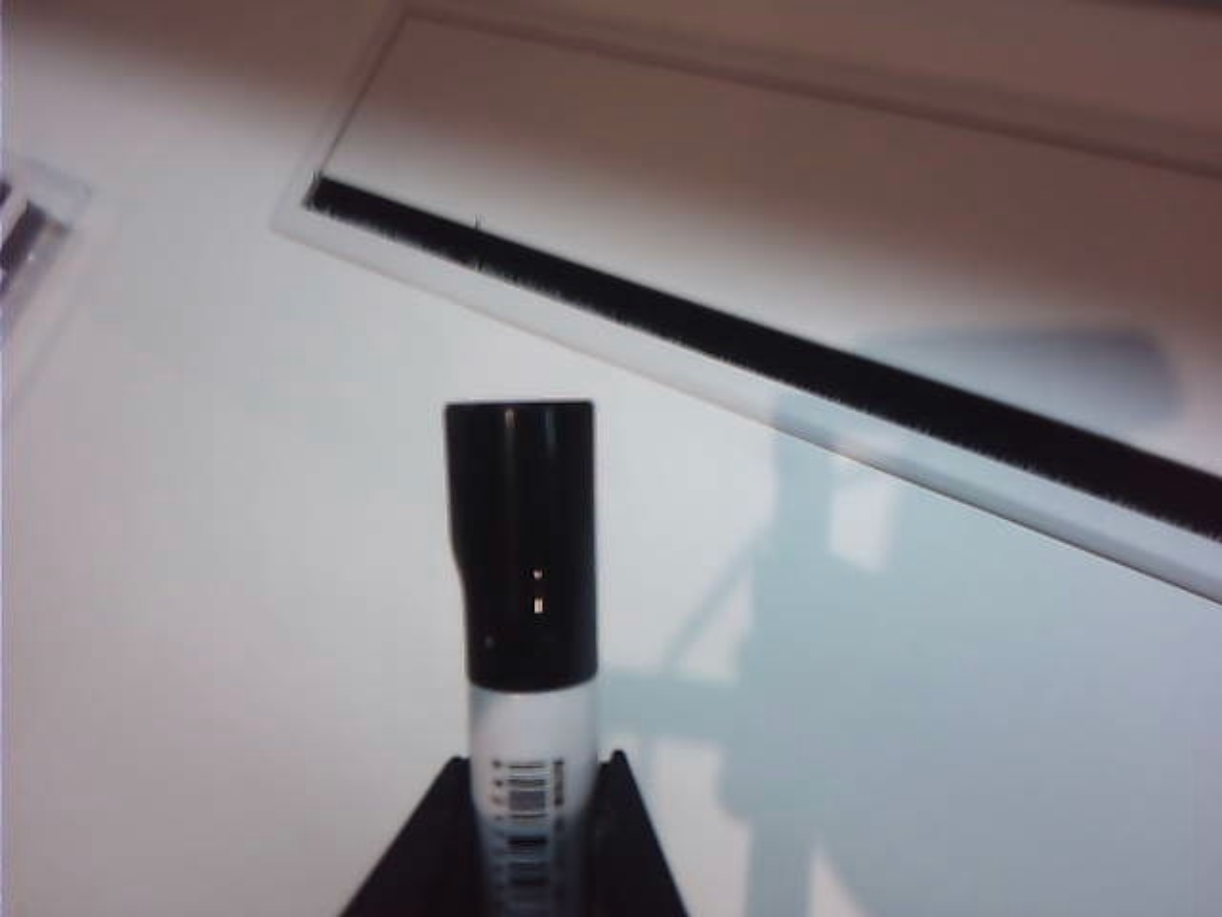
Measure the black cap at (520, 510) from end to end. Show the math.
Real size ≈ 2.9 cm
Edge pixels: (519, 404), (523, 690)
Size in the image = √((523 − 519)² + (690 − 404)²) = 286 px
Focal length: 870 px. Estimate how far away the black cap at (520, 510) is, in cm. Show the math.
Distance from the camera = focal length × real size / size in the image = 870 × 2.9 / 286 = 8.8 cm
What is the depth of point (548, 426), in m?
0.09
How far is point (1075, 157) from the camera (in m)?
0.24
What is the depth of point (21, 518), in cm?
36.8
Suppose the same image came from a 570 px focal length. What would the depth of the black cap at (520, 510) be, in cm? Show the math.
Distance from the camera = focal length × real size / size in the image = 570 × 2.9 / 286 = 5.8 cm
